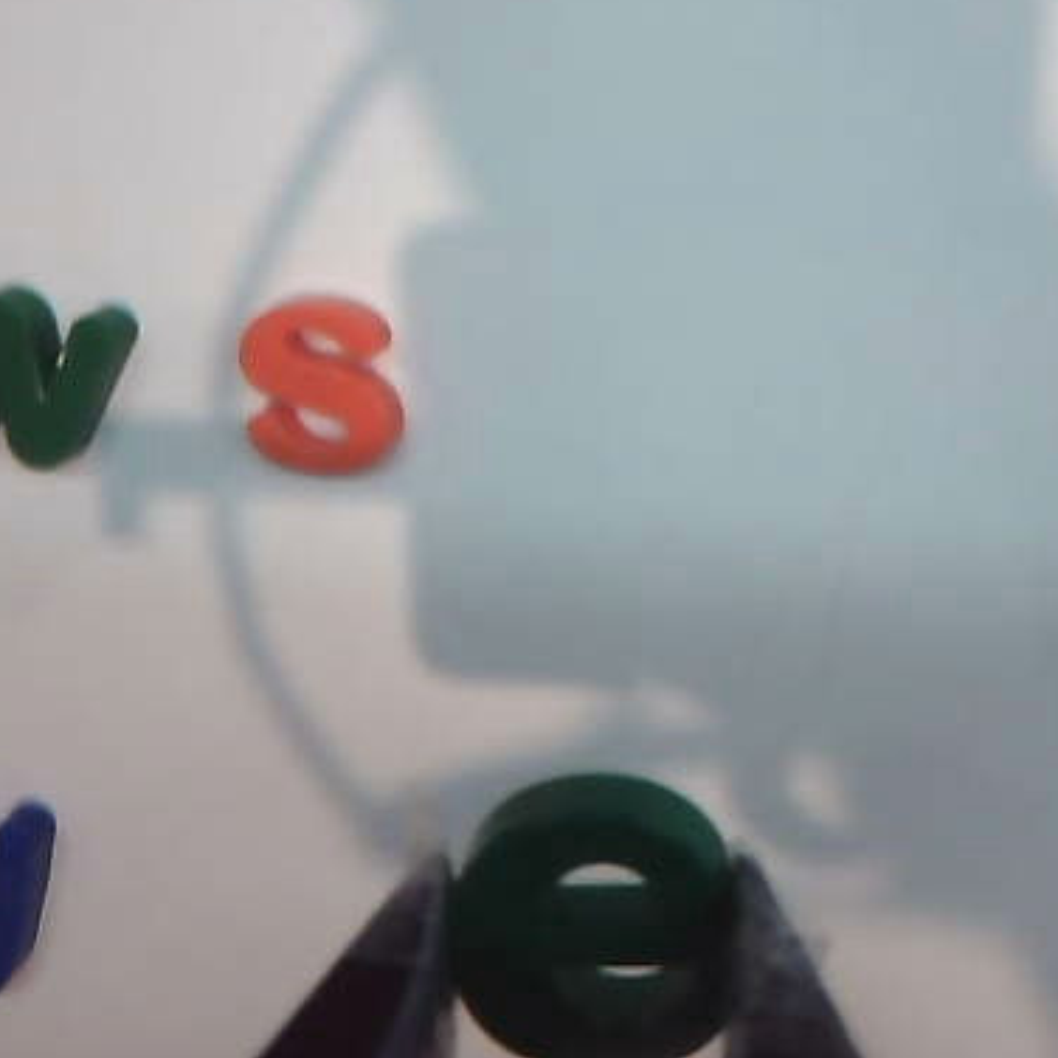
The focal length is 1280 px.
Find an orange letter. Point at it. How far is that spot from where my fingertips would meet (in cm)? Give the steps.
Where the fingertips would meet: pixel (583, 879), depth ≈ 9.6 cm
Orange letter: pixel (313, 378), depth ≈ 16.8 cm
Forward = object depth − fingertip depth = 16.8 − 9.6 = 7.2 cm
Right of the fingertips ≈ -4.2 cm
Down from the fingertips ≈ -3.8 cm
Straight-line distance = √(forward² + right² + down²) = √(7.2² + (-4.2)² + (-3.8)²) = 9.2 cm
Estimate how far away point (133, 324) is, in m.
0.171
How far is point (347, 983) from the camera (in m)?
0.080
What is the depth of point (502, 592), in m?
0.178
